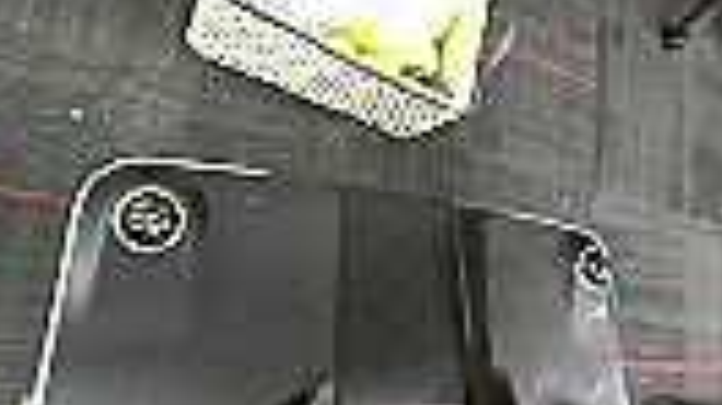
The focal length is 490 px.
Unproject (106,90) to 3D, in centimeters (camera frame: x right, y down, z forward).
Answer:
(-33.2, -14.7, 66.3)

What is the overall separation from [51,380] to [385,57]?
56.4 centimetres

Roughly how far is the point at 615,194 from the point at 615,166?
2.57 inches

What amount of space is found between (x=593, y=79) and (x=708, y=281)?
0.641 metres

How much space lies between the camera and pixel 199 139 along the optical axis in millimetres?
710

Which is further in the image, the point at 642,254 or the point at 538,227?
the point at 642,254

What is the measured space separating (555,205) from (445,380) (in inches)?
23.47

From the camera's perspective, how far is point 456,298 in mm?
584

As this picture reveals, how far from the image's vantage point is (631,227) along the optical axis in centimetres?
111.8

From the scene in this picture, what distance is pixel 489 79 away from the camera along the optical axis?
965 mm

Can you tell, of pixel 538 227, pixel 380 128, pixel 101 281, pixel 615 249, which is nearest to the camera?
pixel 101 281

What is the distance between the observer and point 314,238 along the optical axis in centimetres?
48.3

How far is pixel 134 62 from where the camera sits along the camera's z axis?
0.681 metres

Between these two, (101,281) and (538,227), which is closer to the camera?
(101,281)

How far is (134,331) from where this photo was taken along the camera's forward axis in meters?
0.398

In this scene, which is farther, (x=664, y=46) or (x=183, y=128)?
(x=664, y=46)

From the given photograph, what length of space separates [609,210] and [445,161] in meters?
0.466

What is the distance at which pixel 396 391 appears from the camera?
521 millimetres

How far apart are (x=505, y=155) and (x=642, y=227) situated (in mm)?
451

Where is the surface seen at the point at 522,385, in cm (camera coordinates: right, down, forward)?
(18.8, 21.3, 55.8)

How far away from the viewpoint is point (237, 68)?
0.730 metres

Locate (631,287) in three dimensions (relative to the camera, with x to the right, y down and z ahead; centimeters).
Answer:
(63.0, 19.8, 109.8)

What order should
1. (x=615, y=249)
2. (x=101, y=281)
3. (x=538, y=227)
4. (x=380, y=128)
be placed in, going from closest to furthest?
(x=101, y=281) < (x=538, y=227) < (x=380, y=128) < (x=615, y=249)
